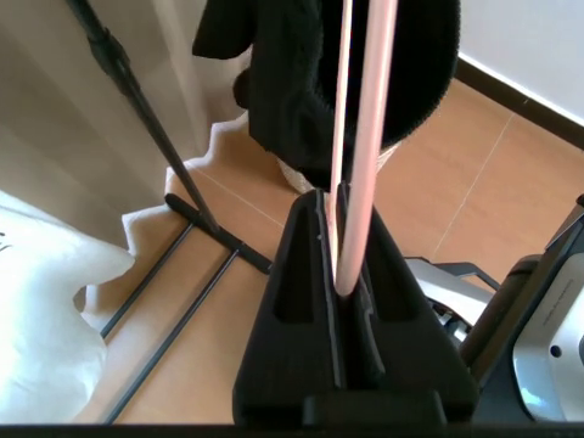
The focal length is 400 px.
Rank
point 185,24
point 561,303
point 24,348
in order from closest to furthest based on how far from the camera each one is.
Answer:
point 561,303
point 24,348
point 185,24

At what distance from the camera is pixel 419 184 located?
134.8 cm

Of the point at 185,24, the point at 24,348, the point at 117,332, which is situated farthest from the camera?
the point at 117,332

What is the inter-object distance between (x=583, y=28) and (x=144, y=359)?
1.585 meters

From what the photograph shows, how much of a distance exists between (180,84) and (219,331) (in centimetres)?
69.7

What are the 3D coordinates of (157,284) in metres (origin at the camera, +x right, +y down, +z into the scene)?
(-0.409, 0.197, 1.221)

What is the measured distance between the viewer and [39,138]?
0.742 meters

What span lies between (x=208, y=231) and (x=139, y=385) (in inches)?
18.92

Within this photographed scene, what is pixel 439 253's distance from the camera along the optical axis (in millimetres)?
1269

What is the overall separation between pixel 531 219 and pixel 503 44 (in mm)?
604

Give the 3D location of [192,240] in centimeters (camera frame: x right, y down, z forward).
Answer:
(-31.4, 6.5, 127.1)

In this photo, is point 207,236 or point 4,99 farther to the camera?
point 207,236

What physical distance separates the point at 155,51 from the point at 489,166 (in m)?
1.138

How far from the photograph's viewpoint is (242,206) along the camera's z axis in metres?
1.317

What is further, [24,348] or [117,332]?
[117,332]

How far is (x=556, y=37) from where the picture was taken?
1.181m

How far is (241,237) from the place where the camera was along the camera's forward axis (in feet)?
4.206

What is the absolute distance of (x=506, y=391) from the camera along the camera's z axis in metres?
0.280

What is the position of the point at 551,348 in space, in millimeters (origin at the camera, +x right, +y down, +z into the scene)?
(185, 92, 276)

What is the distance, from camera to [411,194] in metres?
1.337

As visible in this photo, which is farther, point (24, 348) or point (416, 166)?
point (416, 166)

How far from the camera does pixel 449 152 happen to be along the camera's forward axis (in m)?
1.392

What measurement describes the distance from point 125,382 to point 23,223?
731mm
